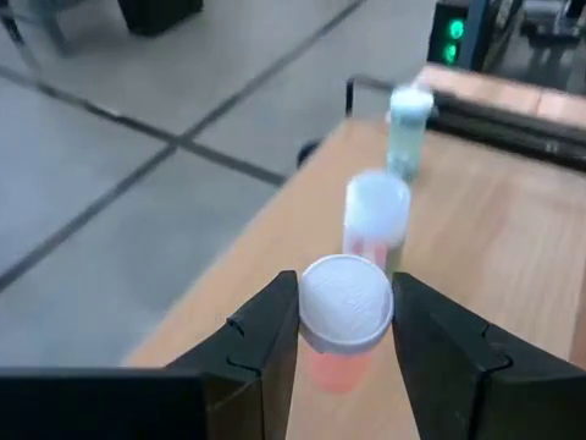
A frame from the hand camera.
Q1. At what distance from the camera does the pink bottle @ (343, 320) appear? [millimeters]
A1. 97

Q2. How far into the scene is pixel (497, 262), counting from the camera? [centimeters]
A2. 22.2

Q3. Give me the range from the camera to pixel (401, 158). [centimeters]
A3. 27.0

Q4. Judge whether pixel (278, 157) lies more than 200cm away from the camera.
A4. No.

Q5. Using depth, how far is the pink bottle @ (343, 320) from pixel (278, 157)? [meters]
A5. 1.657

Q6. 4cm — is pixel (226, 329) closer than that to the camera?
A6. No.

